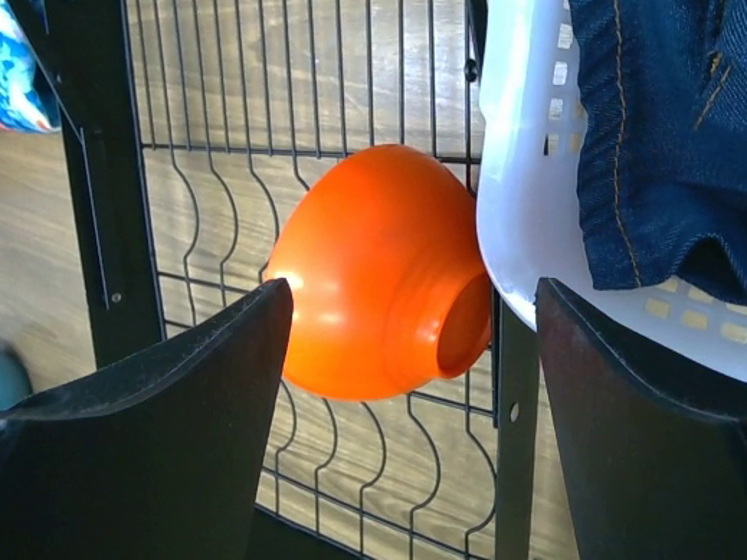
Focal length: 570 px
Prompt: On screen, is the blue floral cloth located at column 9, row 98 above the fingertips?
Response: Yes.

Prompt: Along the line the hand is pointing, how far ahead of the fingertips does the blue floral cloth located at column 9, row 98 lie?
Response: 24.2 centimeters.

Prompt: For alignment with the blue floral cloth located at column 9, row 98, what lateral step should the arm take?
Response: 29.4 centimeters left.

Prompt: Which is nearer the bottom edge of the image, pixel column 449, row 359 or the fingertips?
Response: Pixel column 449, row 359.

